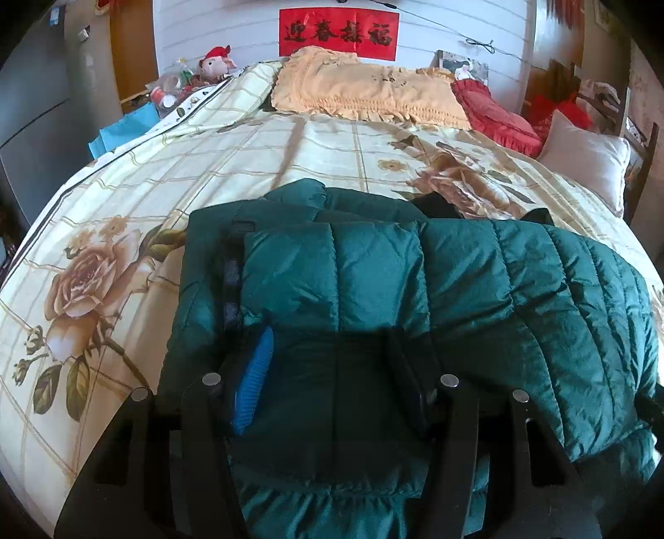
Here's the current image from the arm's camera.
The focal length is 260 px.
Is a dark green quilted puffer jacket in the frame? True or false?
True.
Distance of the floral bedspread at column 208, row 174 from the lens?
316 millimetres.
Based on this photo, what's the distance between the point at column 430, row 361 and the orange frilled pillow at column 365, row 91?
823 millimetres.
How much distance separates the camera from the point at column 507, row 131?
597 millimetres.
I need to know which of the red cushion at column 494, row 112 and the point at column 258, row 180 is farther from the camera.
The red cushion at column 494, row 112.
